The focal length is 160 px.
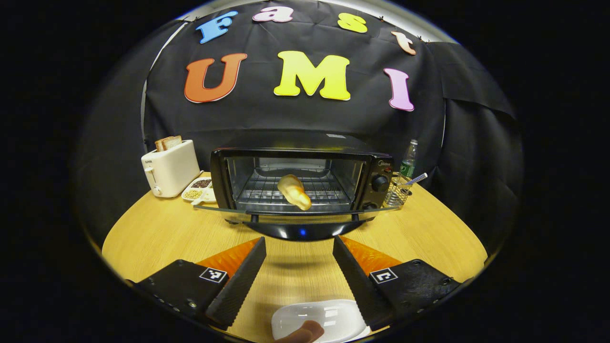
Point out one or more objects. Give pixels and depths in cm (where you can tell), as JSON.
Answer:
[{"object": "plastic bottle", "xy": [408, 161], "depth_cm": 45.2}, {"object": "white rounded dish", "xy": [328, 319]}, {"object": "round wooden table", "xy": [157, 233]}, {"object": "wire rack", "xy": [328, 191]}, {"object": "white toaster", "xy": [171, 166]}, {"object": "wire holder", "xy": [398, 193]}]

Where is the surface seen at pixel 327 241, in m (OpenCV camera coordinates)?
(0.050, 0.152, 0.275)

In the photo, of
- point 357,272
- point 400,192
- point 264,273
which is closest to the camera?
point 357,272

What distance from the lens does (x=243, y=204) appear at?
30.0 centimetres

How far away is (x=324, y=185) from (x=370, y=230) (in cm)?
18.1

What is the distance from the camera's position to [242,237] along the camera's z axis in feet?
0.88

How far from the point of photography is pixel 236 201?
0.921ft

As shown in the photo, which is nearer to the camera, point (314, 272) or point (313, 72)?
point (314, 272)

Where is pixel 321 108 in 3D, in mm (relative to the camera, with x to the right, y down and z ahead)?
(81, -310, 574)

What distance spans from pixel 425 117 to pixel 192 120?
3.928 ft

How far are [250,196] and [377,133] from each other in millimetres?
623

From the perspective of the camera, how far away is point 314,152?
230mm

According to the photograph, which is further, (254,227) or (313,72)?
(313,72)

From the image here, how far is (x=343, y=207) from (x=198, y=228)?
1.101 feet

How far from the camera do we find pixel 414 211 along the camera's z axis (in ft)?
1.15

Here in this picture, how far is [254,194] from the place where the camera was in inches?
13.40

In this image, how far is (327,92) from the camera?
547mm

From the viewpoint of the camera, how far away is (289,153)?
226 millimetres
